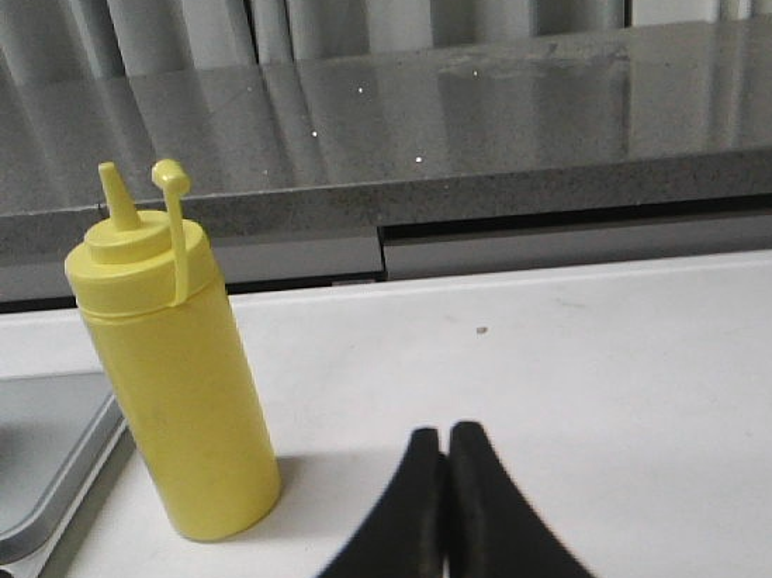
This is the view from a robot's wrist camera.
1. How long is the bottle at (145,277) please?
7.8 inches
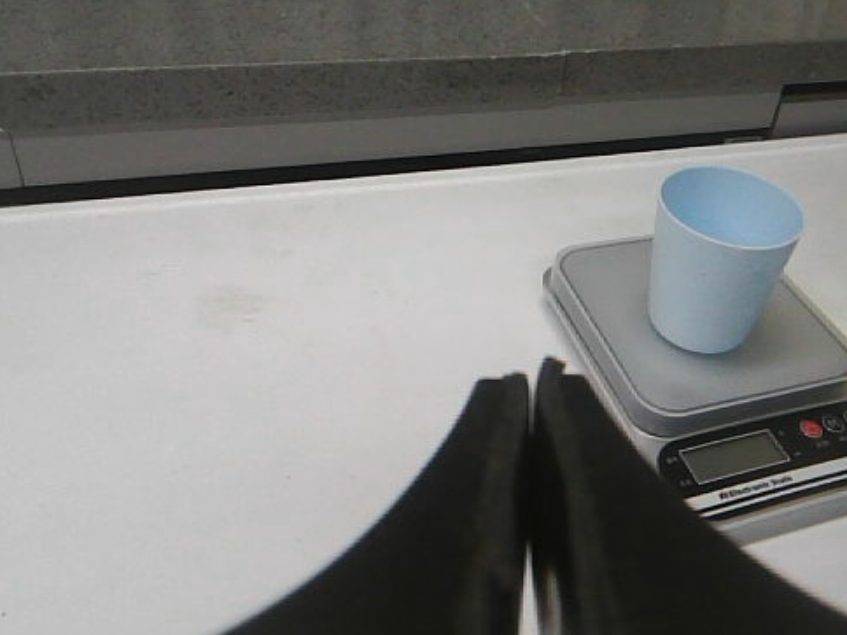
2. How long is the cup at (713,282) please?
4.0 inches
